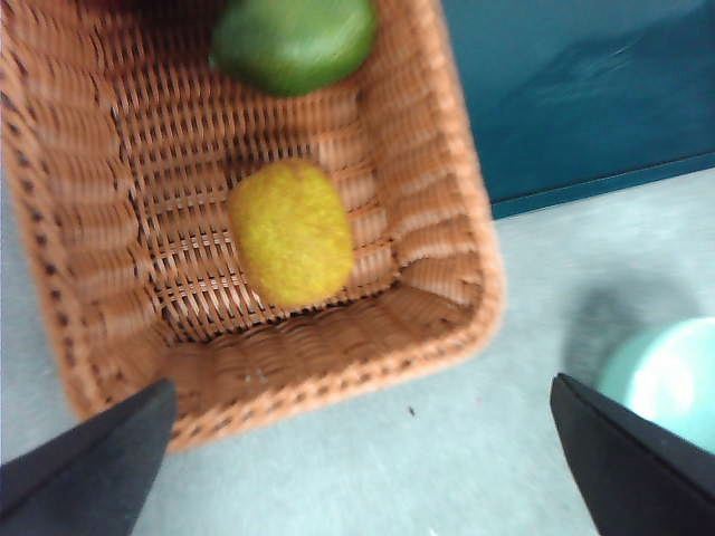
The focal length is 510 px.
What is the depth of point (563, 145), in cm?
32.7
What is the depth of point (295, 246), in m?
0.227
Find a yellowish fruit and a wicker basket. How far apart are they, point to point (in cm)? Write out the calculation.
Yellowish fruit: pixel (292, 233), depth ≈ 22.7 cm
Wicker basket: pixel (447, 239), depth ≈ 25.3 cm
Difference in the image plane ≈ 7.4 cm
Depth difference = 25.3 - 22.7 = 2.6 cm
Distance = √(difference in the image plane² + depth difference²) = √(7.4² + 2.6²) = 7.8 cm
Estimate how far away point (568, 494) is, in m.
0.320
